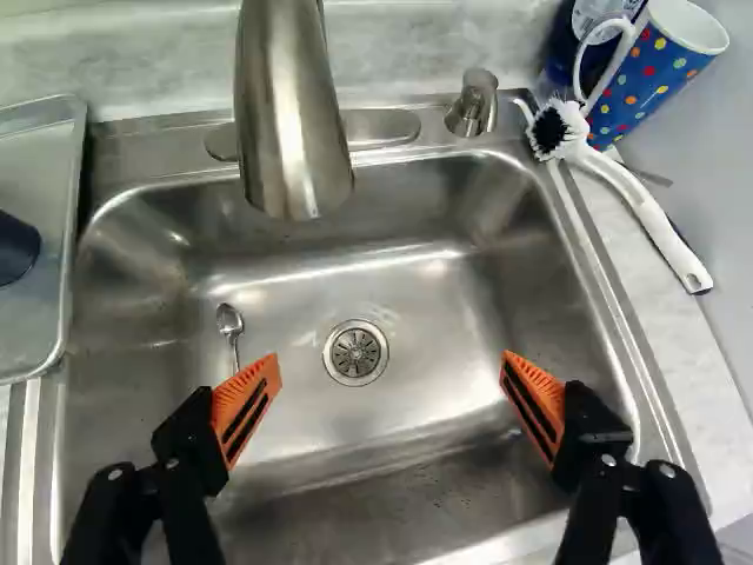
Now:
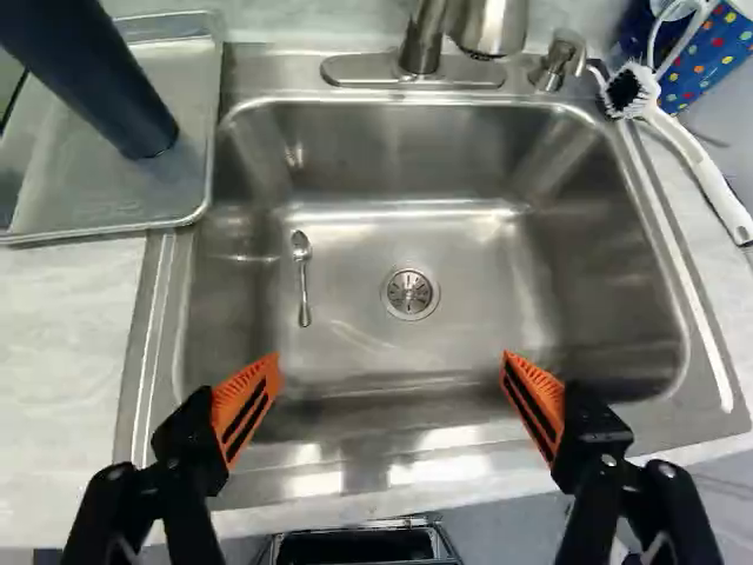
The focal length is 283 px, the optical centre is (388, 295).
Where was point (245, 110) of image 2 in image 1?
[115, 206]
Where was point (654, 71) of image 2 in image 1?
[583, 103]
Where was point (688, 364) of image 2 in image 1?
[639, 444]
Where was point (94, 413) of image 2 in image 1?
out of view
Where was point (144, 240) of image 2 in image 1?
[9, 389]
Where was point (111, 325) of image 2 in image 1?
out of view
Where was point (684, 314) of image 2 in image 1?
[631, 386]
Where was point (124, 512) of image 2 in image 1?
on the gripper
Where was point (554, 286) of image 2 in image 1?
[505, 333]
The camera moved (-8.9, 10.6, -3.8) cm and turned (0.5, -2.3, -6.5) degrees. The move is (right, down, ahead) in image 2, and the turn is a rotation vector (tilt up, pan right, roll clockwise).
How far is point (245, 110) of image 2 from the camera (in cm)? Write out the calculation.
In image 1: (115, 206)
Lens distortion: small
With the camera's turn undone = (115, 206) rotated by (-0.5, 2.3, 6.5) degrees = (148, 183)
Parallax in x = 148 - 245 = -97 px
Pixels from centre = 148 - 388 = -240 px
Depth = (focal length * move right - pixels from centre * move ahead) / parallax = (283 * (-8.9) - (-240) * (-3.8)) / (-97) = (-2518.7 - 912) / (-97) = -3430.7 / (-97) = 35.4 cm
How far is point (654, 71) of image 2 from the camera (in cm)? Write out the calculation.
In image 1: (583, 103)
Lens distortion: too large to triangulate
Depth by eye ~ 38.8 cm
